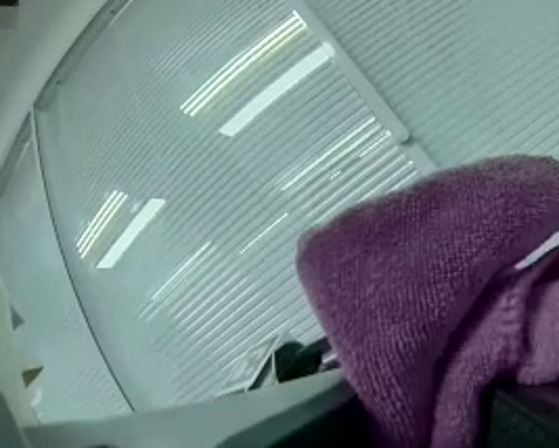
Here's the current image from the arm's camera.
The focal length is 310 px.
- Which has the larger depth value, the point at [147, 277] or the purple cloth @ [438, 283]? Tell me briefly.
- The point at [147, 277] is further.
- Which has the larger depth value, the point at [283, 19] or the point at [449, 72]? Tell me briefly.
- The point at [283, 19] is further.
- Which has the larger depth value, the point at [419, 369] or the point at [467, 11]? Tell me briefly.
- The point at [467, 11] is further.
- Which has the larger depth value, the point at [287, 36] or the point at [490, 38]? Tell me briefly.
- The point at [287, 36] is further.
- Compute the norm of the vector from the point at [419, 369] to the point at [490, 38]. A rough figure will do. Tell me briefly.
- It comes to 74cm.
